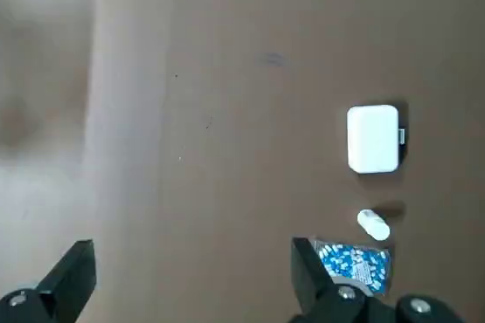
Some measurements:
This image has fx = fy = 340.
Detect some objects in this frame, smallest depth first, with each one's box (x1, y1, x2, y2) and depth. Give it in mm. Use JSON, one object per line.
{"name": "white power adapter", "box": [347, 105, 405, 174], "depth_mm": 532}
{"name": "white cylinder", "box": [357, 210, 391, 241], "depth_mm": 544}
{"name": "blue white packet", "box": [311, 239, 391, 294], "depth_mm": 587}

